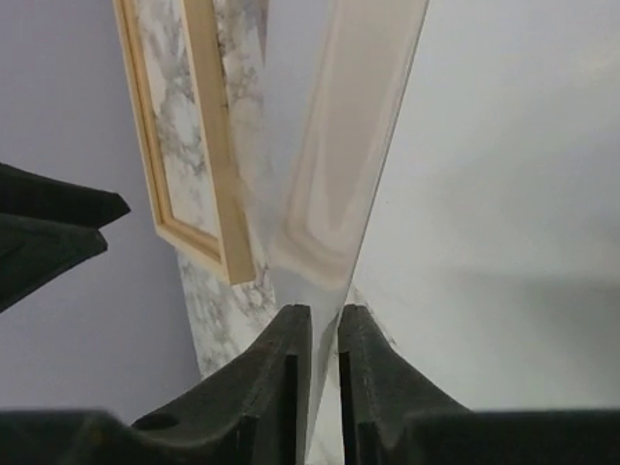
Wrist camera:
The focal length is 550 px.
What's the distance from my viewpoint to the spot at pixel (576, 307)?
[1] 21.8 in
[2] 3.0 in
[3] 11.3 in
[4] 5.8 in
4
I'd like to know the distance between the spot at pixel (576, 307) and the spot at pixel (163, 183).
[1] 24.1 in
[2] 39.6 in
1
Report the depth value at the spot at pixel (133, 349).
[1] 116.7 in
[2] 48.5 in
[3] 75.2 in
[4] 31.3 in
4
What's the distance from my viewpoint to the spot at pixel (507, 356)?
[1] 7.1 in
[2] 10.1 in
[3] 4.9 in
1
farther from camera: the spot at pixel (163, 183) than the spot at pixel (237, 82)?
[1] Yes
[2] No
1
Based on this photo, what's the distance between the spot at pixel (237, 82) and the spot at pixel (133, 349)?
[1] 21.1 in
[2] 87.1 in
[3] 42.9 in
1
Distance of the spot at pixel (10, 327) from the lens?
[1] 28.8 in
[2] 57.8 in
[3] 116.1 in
1
